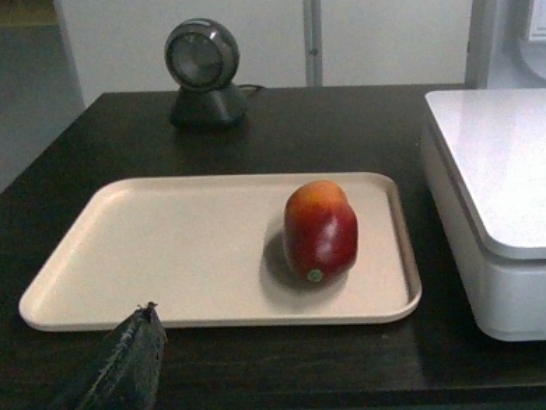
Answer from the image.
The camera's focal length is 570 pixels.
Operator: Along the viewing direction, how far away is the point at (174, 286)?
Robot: Maybe 46.4 cm.
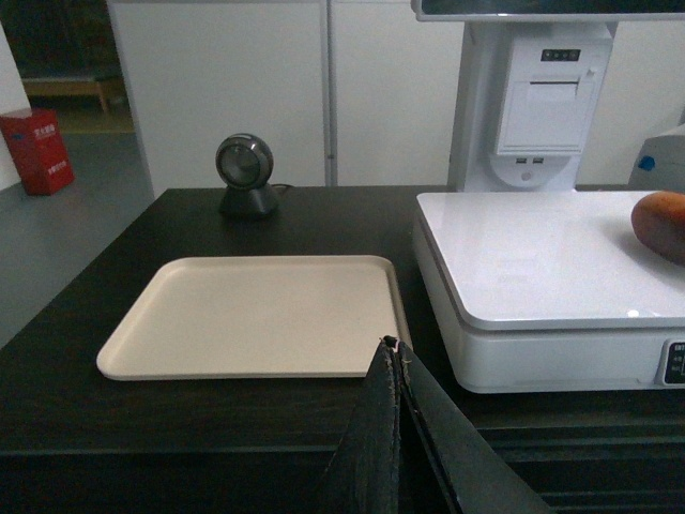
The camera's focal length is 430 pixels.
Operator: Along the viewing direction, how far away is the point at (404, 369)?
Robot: Maybe 9.0 cm.
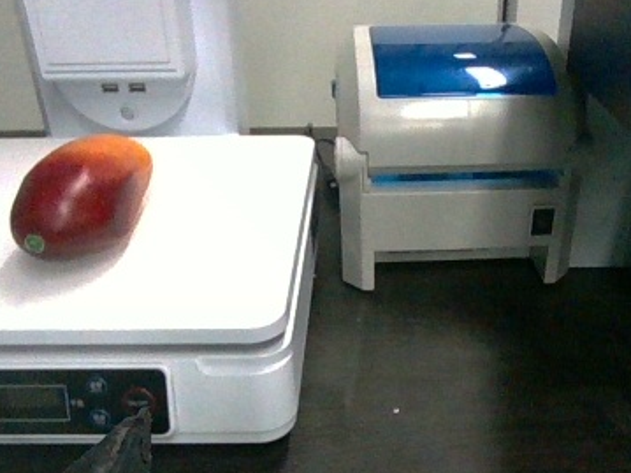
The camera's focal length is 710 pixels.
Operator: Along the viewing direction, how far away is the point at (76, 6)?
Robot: Maybe 59.2 cm.
